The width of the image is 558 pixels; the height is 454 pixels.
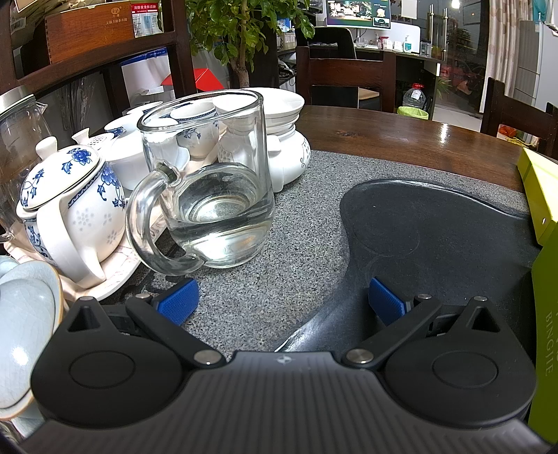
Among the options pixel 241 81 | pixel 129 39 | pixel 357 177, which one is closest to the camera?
pixel 357 177

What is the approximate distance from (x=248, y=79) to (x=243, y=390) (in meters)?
1.290

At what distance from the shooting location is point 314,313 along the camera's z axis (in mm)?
139

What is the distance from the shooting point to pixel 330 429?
0.115 ft

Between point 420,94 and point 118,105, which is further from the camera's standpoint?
point 420,94

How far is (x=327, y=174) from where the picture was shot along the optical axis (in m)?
0.253

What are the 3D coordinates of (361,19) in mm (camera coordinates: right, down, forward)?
(721, -1838, 1795)

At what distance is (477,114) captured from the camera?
2713 millimetres

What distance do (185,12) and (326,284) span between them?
762mm

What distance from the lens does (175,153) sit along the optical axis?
0.107 meters

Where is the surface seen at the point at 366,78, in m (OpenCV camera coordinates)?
(0.312, -0.531, 0.844)

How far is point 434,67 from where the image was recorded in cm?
165.6

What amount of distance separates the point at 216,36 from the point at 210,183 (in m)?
1.056

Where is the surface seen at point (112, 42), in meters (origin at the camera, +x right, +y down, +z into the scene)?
(-0.375, -0.386, 0.375)

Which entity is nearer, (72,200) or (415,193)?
(72,200)

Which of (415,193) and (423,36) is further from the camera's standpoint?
(423,36)

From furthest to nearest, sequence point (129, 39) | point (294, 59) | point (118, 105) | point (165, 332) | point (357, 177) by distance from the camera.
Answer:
point (294, 59) → point (118, 105) → point (129, 39) → point (357, 177) → point (165, 332)

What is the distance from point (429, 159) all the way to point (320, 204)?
0.170 metres

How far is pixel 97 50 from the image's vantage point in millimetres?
314

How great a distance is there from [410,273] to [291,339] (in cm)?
9.0

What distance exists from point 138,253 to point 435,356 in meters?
0.116

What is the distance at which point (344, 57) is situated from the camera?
3.882ft

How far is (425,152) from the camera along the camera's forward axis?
0.951 feet
